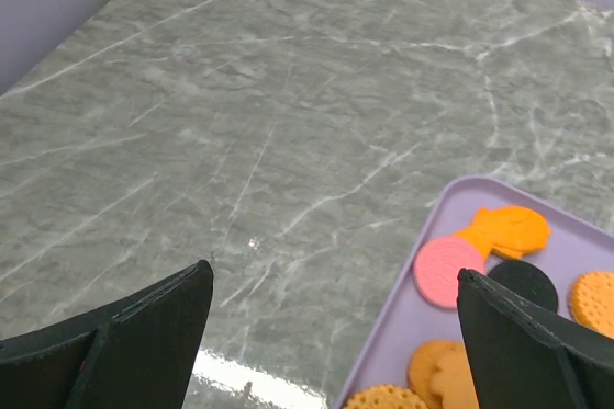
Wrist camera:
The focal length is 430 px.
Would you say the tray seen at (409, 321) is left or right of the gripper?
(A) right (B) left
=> (A) right
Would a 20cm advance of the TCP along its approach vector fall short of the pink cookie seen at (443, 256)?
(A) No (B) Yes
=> (A) No
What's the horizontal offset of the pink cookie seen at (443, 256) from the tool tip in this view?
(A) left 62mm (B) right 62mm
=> (B) right 62mm
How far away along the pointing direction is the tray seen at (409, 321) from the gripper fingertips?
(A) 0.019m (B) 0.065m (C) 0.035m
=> (C) 0.035m
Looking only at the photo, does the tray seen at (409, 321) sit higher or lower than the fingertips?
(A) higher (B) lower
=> (B) lower
